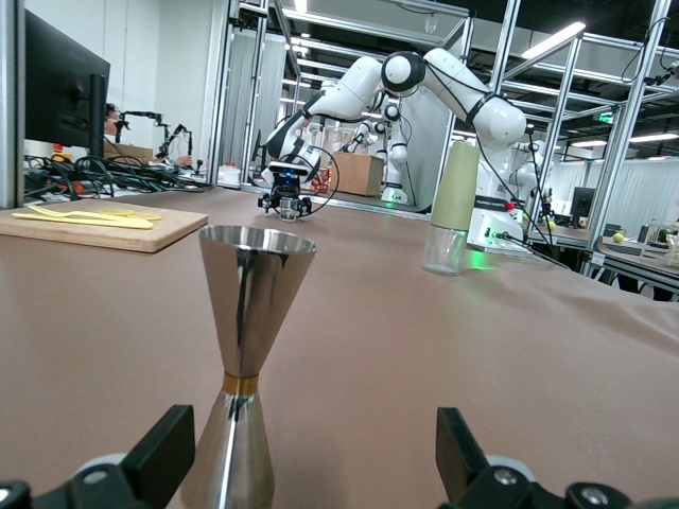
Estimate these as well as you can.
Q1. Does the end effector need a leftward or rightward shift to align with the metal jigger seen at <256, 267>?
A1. Left, no doubt.

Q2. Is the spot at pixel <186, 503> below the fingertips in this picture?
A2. Yes.

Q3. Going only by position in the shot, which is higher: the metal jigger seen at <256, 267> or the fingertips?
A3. The metal jigger seen at <256, 267> is higher in the shot.

